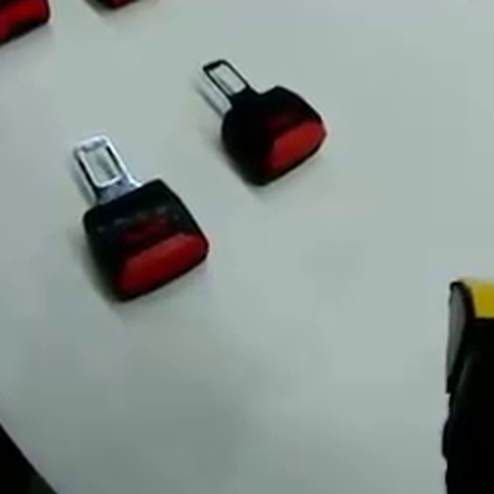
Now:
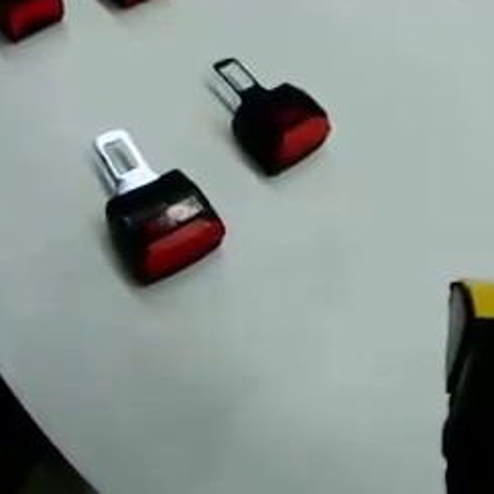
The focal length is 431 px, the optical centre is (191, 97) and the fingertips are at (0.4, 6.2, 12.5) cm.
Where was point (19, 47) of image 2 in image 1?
[3, 51]
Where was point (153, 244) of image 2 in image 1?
[132, 259]
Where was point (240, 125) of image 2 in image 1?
[230, 131]
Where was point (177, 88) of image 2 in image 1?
[165, 91]
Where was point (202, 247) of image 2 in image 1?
[184, 262]
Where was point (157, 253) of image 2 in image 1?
[136, 268]
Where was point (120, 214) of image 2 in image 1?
[99, 226]
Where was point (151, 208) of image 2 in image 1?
[131, 220]
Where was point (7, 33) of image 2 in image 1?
out of view
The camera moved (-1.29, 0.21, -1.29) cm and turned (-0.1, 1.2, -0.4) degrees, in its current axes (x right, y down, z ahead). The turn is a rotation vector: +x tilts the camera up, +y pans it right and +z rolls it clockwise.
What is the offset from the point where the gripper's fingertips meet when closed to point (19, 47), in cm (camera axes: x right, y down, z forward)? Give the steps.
Match in image 1: (3, 51)
Lens distortion: noticeable, but triangulation still works here
With the camera's turn undone = (3, 51) rotated by (0.1, -1.2, 0.4) degrees = (-8, 48)
Shift in x = -8 - 19 = -27 px
Pixels from centre = -8 - 191 = -199 px
Depth = (focal length · move right - pixels from centre · move ahead) / shift = (431 · (-1.29) - (-199) · (-1.29)) / (-27) = (-555.99 - 256.71) / (-27) = -812.7 / (-27) = 30.1 cm
Right of the camera ≈ -12.8 cm
Down from the camera ≈ -3.7 cm
Offset = (right, down, depth) - fingertips = (-12.8, -3.7, 30.1) - (0.4, 6.2, 12.5) = (-13.2, -9.9, 17.6) cm
Would the fingertips close on that exact spot? no
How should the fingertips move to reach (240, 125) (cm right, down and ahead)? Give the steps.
Match in image 1: (230, 131)
Lens distortion: small
With the camera's turn undone = (230, 131) rotated by (0.1, -1.2, 0.4) degrees = (221, 130)
Shift in x = 221 - 240 = -19 px
Pixels from centre = 221 - 191 = 30 px
Depth = (focal length · move right - pixels from centre · move ahead) / shift = (431 · (-1.29) - 30 · (-1.29)) / (-19) = (-555.99 - (-38.7)) / (-19) = -517.29 / (-19) = 27.2 cm
Right of the camera = (x - centre x) · depth / focal length = (240 - 191) · 27.2 / 431 = 3.1 cm
Down from the camera = (y - centre y) · depth / focal length = (125 - 97) · 27.2 / 431 = 1.8 cm
Offset = (right, down, depth) - fingertips = (3.1, 1.8, 27.2) - (0.4, 6.2, 12.5) = (2.7, -4.4, 14.7) cm
Would the fingertips close on that exact spot? no
